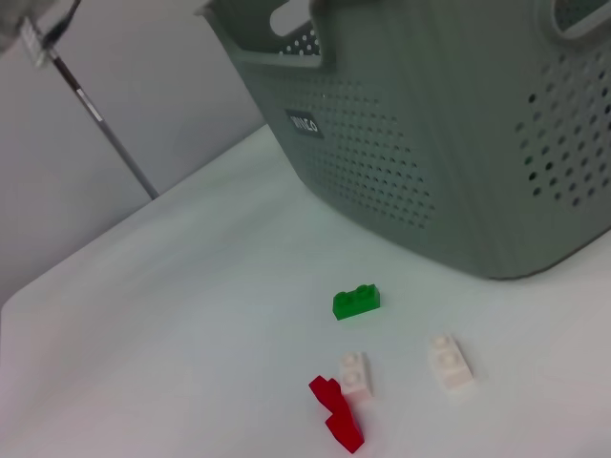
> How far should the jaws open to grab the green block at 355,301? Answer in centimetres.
Roughly 1.7 centimetres.
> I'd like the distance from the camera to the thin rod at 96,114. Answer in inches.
Roughly 29.8 inches.
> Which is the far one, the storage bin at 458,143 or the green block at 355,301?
The green block.
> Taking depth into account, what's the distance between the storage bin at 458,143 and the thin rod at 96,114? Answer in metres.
Roughly 0.593 metres.
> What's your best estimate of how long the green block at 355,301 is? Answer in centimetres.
Roughly 3.4 centimetres.
